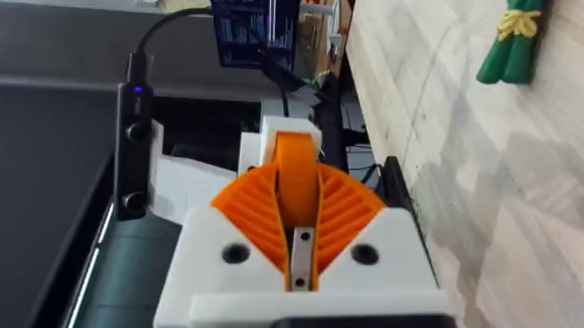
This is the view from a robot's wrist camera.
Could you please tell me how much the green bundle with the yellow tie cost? I'm sorry, but the price of the green bundle can't be told from this photo.
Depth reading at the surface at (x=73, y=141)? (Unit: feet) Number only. 9.1
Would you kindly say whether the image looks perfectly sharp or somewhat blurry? The image looks somewhat blurry, with soft detail.
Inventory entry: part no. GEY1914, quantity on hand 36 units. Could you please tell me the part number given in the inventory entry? The part number given in the entry is GEY1914.
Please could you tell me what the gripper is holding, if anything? Nothing, as far as I can see.
